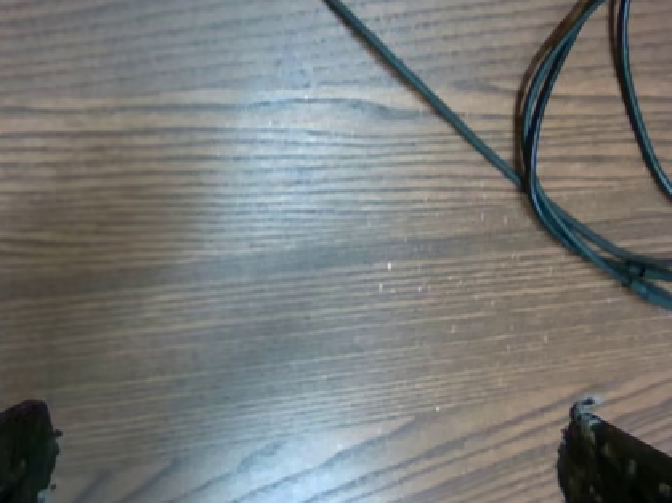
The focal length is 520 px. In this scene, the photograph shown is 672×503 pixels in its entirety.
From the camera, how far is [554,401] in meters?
0.29

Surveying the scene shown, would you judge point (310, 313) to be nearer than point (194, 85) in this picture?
No

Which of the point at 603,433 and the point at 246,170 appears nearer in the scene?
the point at 603,433

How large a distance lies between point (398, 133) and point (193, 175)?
3.81 inches

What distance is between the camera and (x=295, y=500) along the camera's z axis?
0.845 feet

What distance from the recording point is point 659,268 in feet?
0.96

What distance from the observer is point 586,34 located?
10.44 inches

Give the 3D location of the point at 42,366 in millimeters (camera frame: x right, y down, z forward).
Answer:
(-127, 50, 219)

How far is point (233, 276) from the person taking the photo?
0.23 meters

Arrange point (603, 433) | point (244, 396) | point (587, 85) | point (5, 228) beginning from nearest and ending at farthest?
point (603, 433)
point (5, 228)
point (244, 396)
point (587, 85)

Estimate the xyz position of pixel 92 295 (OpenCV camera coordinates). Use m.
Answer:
(-0.106, 0.019, 0.221)

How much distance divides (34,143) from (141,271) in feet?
0.22

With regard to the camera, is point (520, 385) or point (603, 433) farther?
point (520, 385)

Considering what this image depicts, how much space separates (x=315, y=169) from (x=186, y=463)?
150 millimetres

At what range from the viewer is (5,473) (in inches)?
3.07

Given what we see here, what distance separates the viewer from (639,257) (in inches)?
11.38

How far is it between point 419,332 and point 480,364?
0.130 feet

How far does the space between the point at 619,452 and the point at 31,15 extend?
0.24m

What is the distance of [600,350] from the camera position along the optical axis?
11.49 inches

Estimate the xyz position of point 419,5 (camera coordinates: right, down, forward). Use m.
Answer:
(0.038, -0.114, 0.242)

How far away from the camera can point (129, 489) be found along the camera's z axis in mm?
235

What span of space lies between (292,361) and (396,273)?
0.07 meters

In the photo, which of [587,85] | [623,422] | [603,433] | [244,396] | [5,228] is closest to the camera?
[603,433]
